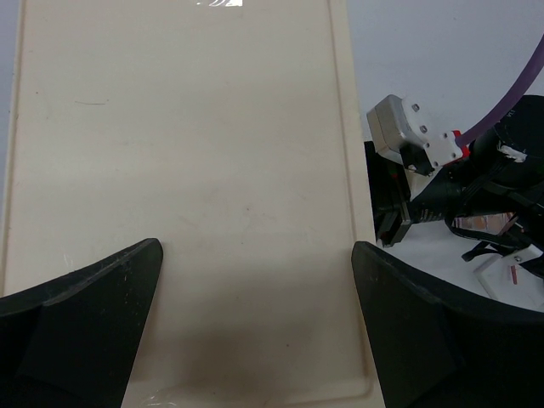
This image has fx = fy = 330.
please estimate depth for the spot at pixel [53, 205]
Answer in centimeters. 14.4 cm
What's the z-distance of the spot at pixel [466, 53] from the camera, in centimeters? 47.5 cm
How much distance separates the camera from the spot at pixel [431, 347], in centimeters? 8.1 cm
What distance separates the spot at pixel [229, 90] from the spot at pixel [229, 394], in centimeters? 14.1 cm
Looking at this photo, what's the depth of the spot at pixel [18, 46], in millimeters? 154 mm
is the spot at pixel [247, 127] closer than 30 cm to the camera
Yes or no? yes
